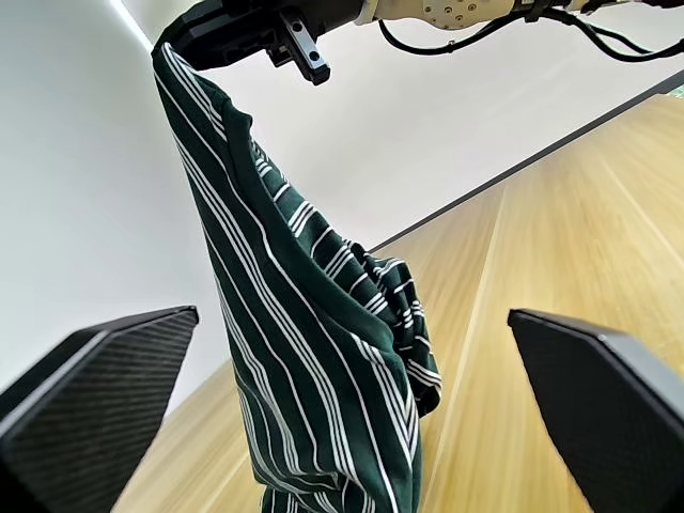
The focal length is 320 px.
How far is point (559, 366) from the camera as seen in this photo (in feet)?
0.229

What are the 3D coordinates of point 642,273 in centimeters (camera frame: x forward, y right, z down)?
(24.8, 22.8, -0.4)

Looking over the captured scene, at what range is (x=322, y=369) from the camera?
16.5 cm

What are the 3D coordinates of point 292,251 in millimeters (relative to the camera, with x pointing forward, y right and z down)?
(163, -27, -13)

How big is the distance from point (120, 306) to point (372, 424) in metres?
0.706

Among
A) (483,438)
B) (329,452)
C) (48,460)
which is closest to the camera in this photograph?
(48,460)

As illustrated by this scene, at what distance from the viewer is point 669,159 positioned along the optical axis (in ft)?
1.176

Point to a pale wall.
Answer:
(481, 96)

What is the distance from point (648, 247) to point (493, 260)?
16.2 cm

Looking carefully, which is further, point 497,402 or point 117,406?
point 497,402

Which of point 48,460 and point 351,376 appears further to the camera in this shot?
point 351,376

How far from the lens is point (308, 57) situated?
219 millimetres

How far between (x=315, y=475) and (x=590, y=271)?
0.281 meters

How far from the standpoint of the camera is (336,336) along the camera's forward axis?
0.530ft

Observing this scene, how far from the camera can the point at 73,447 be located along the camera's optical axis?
51mm

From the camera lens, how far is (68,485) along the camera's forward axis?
5.0 cm

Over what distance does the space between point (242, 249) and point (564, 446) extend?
0.153 metres

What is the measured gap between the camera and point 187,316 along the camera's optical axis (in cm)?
8.4

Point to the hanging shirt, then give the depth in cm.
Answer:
(322, 374), 16.5 cm
